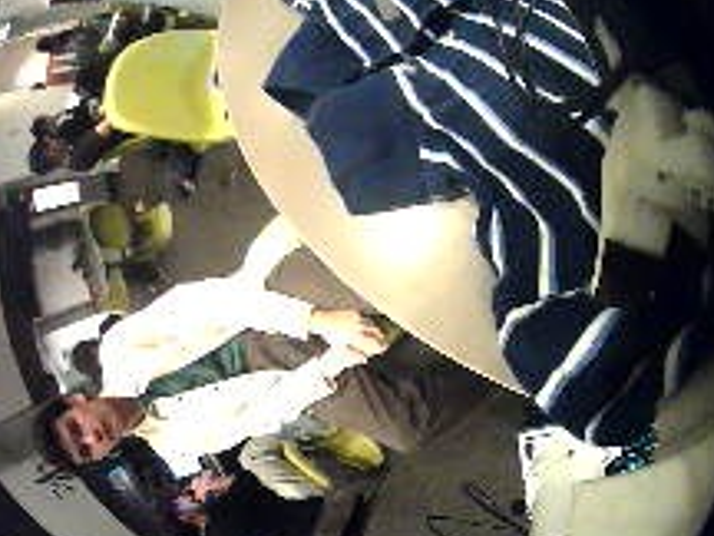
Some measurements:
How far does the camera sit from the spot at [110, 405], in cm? Approximately 36.6 centimeters.
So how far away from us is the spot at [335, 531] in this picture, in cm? Approximately 68.9 centimeters.
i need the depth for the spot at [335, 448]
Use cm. Approximately 117.7 centimeters.
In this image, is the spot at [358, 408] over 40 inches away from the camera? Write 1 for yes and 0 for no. 0
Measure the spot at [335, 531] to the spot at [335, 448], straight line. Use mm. Approximately 499 millimeters.
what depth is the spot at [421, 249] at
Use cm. Approximately 20.7 centimeters.
